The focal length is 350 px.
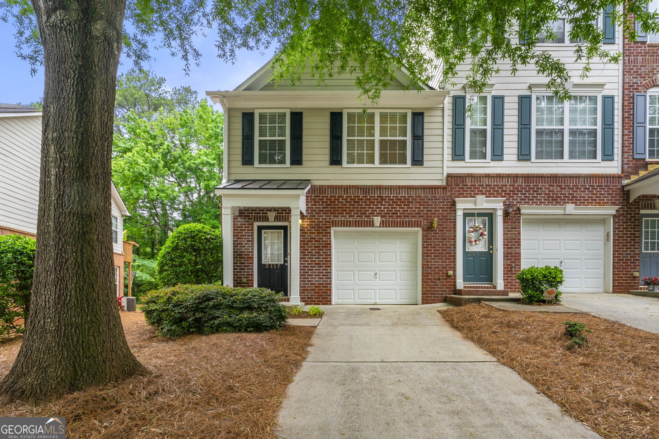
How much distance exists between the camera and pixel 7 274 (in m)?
5.10

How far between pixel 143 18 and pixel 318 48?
2.91 meters

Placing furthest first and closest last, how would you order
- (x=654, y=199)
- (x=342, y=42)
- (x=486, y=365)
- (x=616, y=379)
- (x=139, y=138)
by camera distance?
(x=139, y=138)
(x=654, y=199)
(x=342, y=42)
(x=486, y=365)
(x=616, y=379)

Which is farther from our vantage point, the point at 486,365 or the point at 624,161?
the point at 624,161

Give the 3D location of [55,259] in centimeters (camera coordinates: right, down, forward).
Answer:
(-236, 34, 297)

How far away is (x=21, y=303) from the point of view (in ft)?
17.2

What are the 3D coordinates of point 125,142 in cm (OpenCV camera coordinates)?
(-1134, -428, 1922)

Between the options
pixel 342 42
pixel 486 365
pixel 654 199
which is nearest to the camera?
pixel 486 365

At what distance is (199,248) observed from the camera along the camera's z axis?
830cm

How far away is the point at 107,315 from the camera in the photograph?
10.3ft

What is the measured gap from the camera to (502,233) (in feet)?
29.0

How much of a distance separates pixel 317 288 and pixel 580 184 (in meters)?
7.25

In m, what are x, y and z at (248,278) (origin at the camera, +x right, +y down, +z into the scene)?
(-2.09, 1.53, 8.94)

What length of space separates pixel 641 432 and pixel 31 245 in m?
7.76

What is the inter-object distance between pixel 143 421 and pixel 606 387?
4169 mm

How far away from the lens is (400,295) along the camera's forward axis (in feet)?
30.0

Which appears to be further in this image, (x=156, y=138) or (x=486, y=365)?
(x=156, y=138)

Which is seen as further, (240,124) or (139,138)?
(139,138)

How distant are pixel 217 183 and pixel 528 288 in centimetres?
1682

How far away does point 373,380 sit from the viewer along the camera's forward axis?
12.3 ft

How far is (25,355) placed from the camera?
2.92 metres

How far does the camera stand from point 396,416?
2.96 m

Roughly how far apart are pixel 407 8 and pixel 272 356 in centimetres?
585
